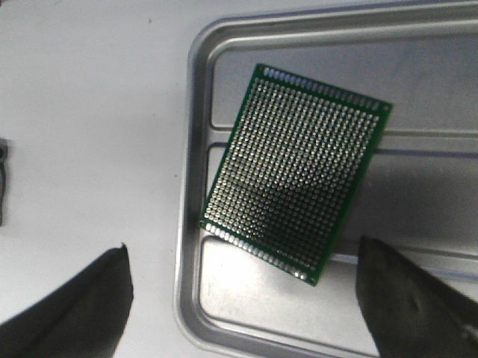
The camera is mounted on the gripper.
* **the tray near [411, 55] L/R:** right
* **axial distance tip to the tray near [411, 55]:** 2.1 inches
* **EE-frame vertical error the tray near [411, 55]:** up: 2.4 inches
